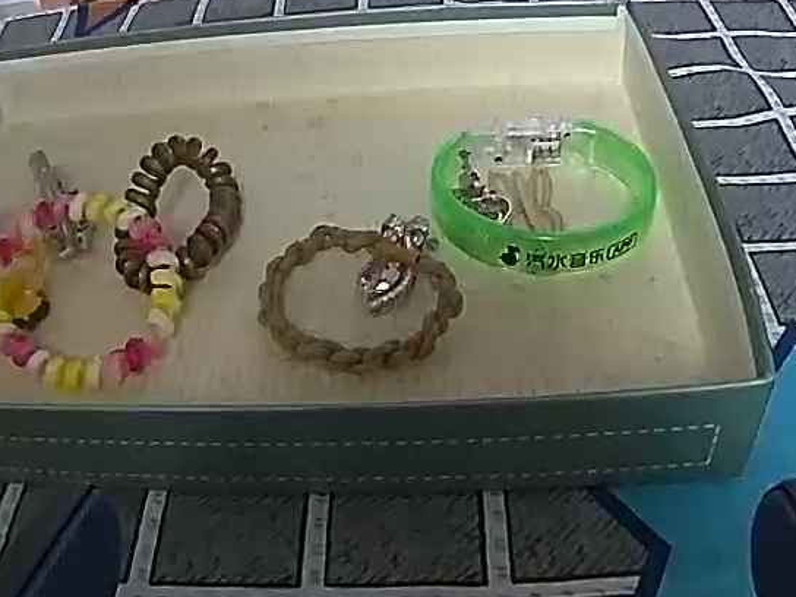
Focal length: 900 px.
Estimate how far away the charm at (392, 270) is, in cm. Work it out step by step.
True size ≈ 3.4 cm
Endpoints: (372, 314), (417, 217)
Size in the image = √((417 - 372)² + (314 - 217)²) = 107 px
Distance from the camera = focal length × true size / size in the image = 900 × 3.4 / 107 = 28.6 cm
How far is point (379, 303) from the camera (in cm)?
26.3
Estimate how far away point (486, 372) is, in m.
0.245
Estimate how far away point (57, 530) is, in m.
0.091
